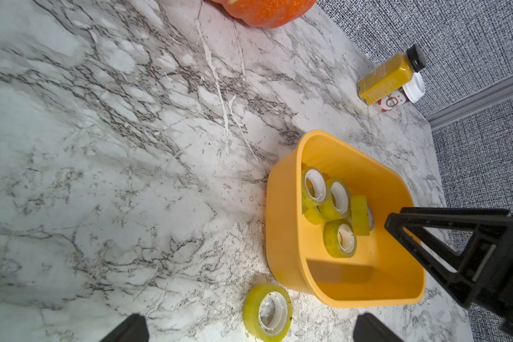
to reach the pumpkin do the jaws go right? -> yes
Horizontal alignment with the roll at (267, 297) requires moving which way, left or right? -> Right for the roll at (267, 297).
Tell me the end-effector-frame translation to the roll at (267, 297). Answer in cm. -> Go 2.0 cm right, 8.8 cm down and 8.8 cm forward.
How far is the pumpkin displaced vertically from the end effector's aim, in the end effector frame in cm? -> Should be 15.1 cm up.
